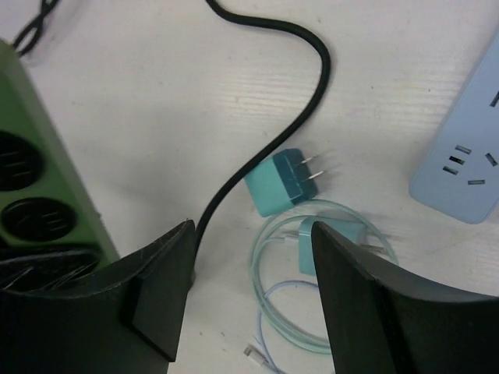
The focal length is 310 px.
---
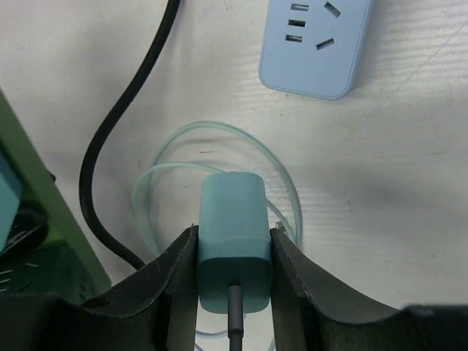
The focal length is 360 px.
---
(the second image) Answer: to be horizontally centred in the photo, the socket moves left.
